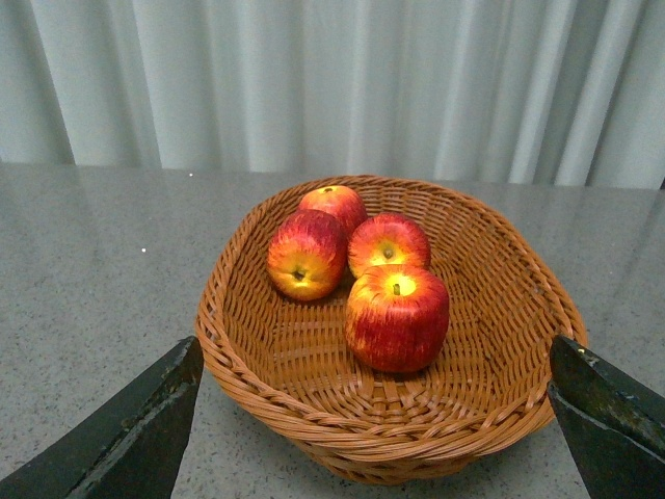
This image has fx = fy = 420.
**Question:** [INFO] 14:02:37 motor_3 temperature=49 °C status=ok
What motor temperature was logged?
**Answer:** The logged motor temperature was 49 °C.

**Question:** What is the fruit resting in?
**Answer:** The apples are in a wicker basket.

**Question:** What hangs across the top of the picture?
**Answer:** It is a pale, pleated curtain.

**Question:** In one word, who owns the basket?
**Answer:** Unknown; the photo can't tell.

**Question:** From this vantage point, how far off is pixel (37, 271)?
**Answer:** around 40.6 cm

